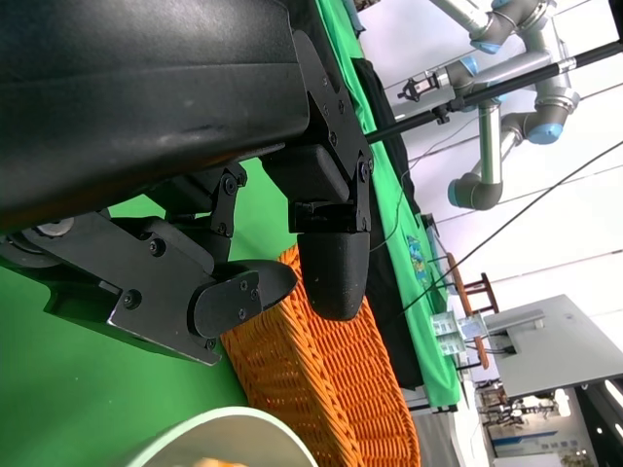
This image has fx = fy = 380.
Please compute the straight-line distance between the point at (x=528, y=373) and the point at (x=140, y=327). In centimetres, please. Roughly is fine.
roughly 134 cm
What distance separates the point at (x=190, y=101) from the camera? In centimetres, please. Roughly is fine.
roughly 6 cm
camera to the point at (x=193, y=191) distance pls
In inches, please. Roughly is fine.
roughly 5 in
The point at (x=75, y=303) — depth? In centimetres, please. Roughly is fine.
roughly 8 cm
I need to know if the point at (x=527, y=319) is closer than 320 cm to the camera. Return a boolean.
true
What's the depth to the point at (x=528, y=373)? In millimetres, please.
roughly 1160 mm
